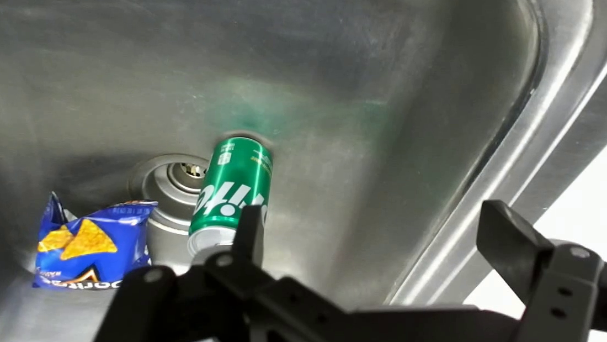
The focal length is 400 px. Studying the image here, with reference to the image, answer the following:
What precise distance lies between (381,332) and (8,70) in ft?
1.114

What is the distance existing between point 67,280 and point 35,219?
0.076 metres

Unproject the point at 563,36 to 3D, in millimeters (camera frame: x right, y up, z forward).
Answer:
(107, 55, 171)

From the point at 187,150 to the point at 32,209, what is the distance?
6.92 inches

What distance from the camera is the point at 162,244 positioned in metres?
0.408

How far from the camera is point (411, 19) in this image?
0.268 m

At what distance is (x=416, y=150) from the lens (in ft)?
0.900

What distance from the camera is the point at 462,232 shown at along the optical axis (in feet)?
0.771

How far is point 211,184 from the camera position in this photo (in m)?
0.306

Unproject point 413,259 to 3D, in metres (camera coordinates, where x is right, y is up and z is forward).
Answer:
(0.072, -0.059, 0.267)

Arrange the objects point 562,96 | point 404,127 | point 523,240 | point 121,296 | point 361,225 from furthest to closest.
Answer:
point 361,225 → point 404,127 → point 562,96 → point 523,240 → point 121,296

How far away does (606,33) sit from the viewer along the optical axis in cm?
16.2

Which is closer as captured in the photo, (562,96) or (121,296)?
(121,296)

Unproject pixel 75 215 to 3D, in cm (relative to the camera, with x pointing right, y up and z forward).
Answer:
(-22.8, -4.5, 39.8)

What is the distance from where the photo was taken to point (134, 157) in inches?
14.02

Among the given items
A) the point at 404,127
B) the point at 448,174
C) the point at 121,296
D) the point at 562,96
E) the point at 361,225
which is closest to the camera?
the point at 121,296

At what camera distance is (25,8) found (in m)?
0.270

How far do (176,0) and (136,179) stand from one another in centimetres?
17.5

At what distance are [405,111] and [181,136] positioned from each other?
0.603 feet

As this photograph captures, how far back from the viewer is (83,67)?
300 millimetres

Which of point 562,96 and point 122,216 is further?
point 122,216

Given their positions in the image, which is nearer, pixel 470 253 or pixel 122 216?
pixel 470 253

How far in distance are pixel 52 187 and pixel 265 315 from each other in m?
0.367
